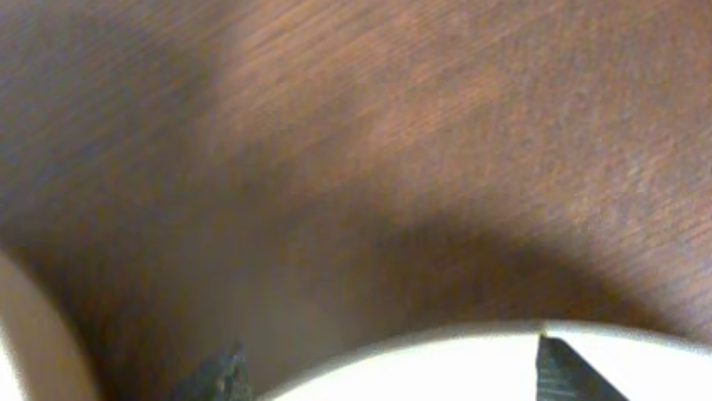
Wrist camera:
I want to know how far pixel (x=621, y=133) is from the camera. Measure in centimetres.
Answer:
That's 14.3 centimetres.
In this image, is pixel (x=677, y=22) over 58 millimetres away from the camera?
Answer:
yep
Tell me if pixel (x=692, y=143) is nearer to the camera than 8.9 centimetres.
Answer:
nope
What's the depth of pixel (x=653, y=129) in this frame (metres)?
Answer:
Roughly 0.141 metres.
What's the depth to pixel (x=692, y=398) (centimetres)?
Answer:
Somewhere near 13.3 centimetres.
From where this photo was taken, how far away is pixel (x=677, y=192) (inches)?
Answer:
Close to 5.4 inches.
